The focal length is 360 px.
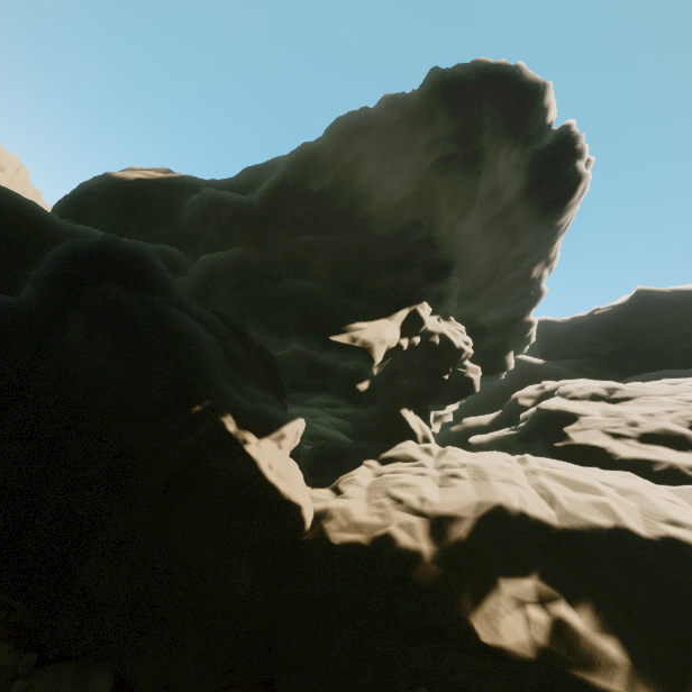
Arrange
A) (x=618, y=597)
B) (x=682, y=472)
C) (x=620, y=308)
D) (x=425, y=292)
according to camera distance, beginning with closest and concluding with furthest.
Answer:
(x=618, y=597) < (x=682, y=472) < (x=425, y=292) < (x=620, y=308)

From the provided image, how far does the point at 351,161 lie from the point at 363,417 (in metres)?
14.2

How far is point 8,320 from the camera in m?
7.93

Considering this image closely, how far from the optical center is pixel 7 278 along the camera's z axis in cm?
1188

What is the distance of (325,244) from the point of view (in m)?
17.0

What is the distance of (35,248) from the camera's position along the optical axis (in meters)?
13.0

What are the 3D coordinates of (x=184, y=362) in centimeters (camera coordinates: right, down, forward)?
(-383, 38, 857)

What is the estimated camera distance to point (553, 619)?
739 cm

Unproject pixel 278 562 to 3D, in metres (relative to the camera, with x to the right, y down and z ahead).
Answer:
(-1.68, 5.33, 8.96)

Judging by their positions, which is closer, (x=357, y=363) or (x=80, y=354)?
(x=80, y=354)

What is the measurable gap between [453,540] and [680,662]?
4354 millimetres

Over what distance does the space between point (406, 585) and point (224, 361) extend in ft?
24.1

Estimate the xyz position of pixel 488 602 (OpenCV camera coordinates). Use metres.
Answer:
(2.97, 5.37, 7.57)

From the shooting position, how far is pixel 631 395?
18.3m

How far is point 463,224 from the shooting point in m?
20.3

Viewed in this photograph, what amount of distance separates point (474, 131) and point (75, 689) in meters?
25.9

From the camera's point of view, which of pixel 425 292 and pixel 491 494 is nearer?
pixel 491 494

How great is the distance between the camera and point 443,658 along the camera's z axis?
7875 millimetres

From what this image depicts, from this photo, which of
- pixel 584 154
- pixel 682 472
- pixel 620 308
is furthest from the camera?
pixel 620 308

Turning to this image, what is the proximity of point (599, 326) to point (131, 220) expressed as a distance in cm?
5073

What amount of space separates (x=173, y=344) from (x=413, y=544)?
724 cm

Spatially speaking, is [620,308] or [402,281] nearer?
[402,281]

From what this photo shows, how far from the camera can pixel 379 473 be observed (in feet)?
39.7
